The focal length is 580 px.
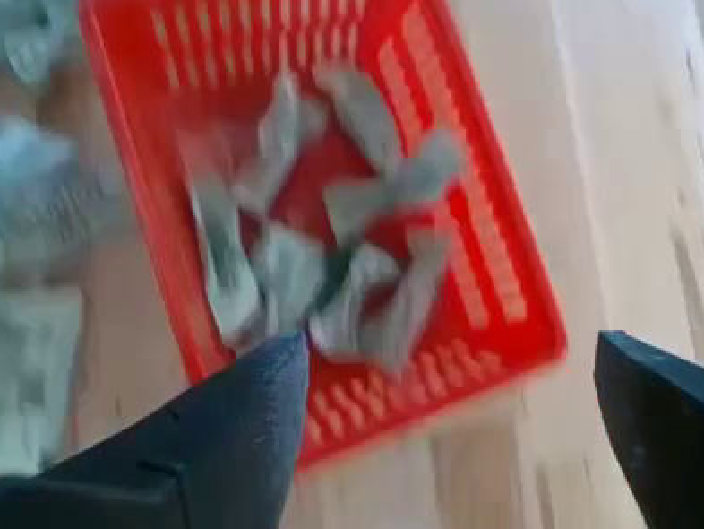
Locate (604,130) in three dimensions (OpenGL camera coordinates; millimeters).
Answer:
(121, 64, -268)

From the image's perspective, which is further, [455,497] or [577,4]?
[577,4]

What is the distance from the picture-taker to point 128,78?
19.0 centimetres

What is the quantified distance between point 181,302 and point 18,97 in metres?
0.115

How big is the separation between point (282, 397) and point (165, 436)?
24mm

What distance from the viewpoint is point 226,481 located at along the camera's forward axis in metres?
0.072

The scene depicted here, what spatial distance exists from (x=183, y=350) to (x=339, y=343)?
0.067 meters

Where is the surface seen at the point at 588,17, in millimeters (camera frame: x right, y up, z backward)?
(117, 122, -276)

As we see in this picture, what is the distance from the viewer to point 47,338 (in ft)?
0.680

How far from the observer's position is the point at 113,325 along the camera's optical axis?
216 millimetres

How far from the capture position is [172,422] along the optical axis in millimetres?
73

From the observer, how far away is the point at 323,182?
0.233 meters

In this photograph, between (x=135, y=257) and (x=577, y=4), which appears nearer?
(x=135, y=257)

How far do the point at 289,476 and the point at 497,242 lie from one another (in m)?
0.128

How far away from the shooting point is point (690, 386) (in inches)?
3.02

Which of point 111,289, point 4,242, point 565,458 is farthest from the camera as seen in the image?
point 565,458

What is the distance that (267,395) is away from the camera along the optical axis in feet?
0.277

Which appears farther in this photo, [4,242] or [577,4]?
[577,4]

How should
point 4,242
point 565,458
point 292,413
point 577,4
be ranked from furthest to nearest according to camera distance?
point 577,4
point 565,458
point 4,242
point 292,413

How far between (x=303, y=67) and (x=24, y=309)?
134 mm

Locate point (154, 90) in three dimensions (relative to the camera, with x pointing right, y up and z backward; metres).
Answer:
(-0.071, 0.063, -0.217)

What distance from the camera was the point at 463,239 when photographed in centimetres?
21.9

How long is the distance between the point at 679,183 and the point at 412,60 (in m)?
0.153
